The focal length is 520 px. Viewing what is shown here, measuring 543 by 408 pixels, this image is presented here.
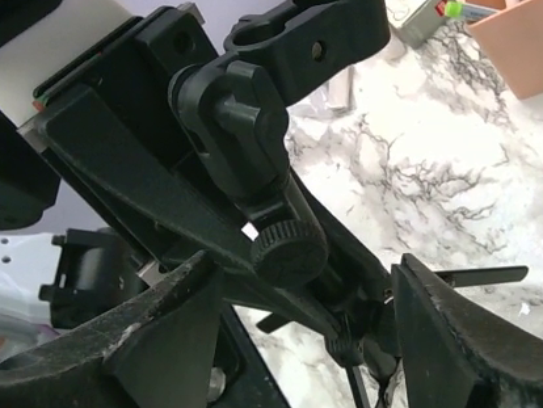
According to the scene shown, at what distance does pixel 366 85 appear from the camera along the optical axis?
1.617ft

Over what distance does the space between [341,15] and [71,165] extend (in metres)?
0.098

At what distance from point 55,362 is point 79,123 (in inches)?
4.29

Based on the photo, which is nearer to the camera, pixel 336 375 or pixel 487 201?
pixel 487 201

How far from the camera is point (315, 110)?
1.746ft

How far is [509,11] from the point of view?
0.964 ft

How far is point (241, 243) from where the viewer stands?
0.180m

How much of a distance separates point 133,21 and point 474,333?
0.528 feet

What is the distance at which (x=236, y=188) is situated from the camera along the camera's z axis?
14.1 cm

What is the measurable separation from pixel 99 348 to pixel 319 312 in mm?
107

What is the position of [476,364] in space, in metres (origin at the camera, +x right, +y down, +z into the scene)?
(0.029, 0.022, 0.069)

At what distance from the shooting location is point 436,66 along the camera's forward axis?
0.438 m

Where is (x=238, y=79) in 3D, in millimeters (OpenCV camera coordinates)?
(-8, -29, 120)

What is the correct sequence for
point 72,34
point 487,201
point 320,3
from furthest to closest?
point 487,201
point 72,34
point 320,3

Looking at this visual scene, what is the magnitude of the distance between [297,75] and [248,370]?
36.6 centimetres

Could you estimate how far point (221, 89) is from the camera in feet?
0.415

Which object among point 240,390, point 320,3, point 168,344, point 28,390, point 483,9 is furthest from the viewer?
point 240,390

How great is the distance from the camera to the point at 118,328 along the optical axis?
9.4 cm

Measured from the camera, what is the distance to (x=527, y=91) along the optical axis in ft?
1.162

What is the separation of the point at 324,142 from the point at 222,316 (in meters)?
0.197

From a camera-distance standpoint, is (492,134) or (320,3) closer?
(320,3)

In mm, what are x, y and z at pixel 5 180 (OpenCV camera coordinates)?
(-135, -12, 276)

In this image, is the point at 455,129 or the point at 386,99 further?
the point at 386,99
